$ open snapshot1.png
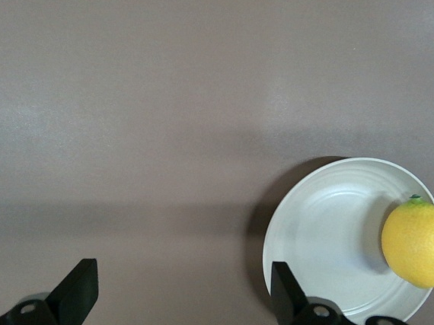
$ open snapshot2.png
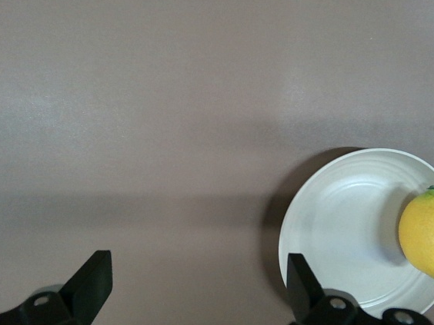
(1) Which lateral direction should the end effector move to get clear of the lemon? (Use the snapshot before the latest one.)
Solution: left
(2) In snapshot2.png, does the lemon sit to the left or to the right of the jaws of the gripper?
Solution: right
